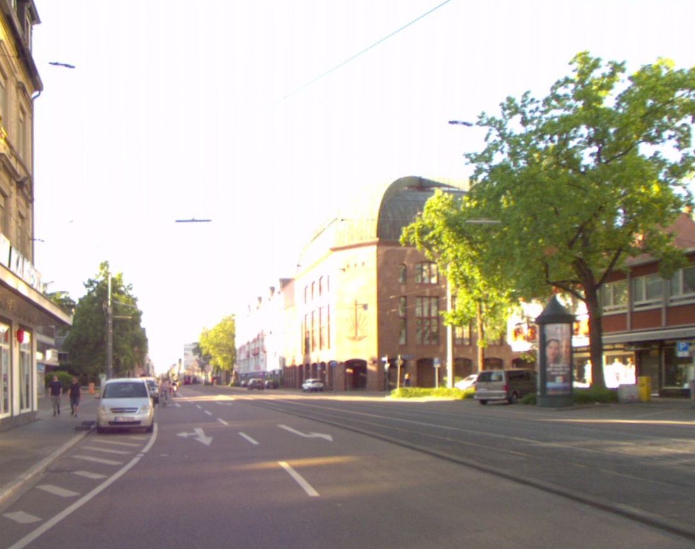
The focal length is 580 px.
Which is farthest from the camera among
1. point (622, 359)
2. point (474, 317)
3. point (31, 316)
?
point (622, 359)

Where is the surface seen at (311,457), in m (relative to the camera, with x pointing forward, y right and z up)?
(11.43, -0.74, -3.60)

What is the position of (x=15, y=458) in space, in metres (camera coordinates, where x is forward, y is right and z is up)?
(10.04, -6.60, -3.56)

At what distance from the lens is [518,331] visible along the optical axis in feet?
163

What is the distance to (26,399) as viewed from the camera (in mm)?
17580

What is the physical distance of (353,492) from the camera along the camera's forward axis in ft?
26.3

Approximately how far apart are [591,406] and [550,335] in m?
3.85

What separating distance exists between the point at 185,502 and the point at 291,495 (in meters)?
1.48

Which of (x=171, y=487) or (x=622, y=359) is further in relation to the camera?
(x=622, y=359)

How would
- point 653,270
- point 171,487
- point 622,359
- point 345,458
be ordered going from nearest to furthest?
1. point 171,487
2. point 345,458
3. point 653,270
4. point 622,359

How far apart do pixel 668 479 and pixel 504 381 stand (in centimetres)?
2497

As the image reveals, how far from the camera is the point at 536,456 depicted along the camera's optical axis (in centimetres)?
1154

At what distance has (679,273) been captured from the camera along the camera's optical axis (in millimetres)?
38144

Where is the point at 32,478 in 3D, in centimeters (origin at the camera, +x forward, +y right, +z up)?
(820, -508, -323)

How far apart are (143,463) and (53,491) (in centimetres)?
288

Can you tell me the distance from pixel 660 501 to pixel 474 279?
129 ft

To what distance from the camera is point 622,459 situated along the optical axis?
37.4 feet

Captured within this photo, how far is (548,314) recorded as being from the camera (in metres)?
31.7

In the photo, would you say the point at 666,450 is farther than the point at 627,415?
No

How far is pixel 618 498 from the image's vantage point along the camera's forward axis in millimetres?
7815

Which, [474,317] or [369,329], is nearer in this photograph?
[474,317]

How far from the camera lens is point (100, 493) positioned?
743 centimetres

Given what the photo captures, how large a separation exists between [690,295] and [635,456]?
92.4 feet
